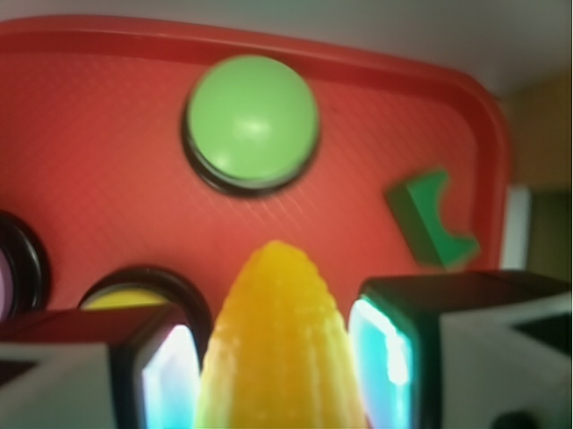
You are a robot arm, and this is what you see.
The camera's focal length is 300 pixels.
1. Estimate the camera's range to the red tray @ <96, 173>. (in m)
0.182 m
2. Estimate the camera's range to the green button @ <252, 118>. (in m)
0.155 m
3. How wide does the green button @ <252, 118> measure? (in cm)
7.1 cm
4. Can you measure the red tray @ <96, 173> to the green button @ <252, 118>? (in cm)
10.7 cm
